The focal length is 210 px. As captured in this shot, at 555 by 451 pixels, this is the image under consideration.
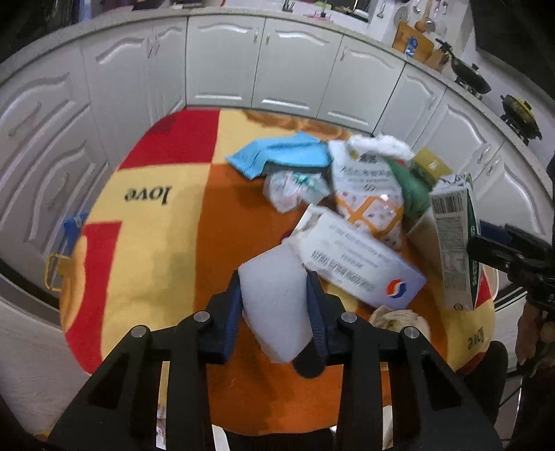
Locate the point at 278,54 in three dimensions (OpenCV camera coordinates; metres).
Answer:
(0.023, -1.013, 0.955)

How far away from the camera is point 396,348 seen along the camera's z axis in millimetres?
62

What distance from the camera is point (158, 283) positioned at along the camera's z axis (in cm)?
15.1

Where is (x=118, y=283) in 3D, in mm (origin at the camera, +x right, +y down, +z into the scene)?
(-133, 48, 141)

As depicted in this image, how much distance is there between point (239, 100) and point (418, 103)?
111.8 cm

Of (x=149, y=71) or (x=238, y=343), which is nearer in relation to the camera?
(x=238, y=343)

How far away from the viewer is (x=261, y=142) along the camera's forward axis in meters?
0.21

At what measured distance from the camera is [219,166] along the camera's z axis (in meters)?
0.24

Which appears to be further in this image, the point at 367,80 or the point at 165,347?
the point at 367,80

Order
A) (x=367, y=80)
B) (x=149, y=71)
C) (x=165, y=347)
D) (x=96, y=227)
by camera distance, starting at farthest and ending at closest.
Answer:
(x=367, y=80)
(x=149, y=71)
(x=96, y=227)
(x=165, y=347)

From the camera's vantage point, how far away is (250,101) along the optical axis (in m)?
1.24

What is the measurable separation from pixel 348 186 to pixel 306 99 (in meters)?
1.31

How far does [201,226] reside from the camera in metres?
0.19

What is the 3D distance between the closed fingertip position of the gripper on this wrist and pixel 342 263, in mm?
64

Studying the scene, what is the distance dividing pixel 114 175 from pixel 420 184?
1.229 feet

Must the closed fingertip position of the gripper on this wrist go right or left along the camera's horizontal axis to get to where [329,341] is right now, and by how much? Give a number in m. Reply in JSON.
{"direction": "right", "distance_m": 0.020}

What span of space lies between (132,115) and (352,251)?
879 millimetres

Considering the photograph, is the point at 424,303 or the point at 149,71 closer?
the point at 424,303

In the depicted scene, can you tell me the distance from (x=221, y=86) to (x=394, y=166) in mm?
1317

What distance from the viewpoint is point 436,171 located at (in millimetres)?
187

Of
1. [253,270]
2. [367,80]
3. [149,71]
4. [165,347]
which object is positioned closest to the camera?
[165,347]

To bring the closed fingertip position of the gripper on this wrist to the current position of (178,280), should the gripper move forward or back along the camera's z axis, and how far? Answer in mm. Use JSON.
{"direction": "forward", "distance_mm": 26}

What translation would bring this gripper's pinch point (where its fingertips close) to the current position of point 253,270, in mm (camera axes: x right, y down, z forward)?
(-11, -11, -14)

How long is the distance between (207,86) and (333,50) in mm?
818

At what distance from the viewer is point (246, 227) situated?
0.20 meters

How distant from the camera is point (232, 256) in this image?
17.8 cm

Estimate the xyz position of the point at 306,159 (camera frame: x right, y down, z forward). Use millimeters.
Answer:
(32, -67, 206)
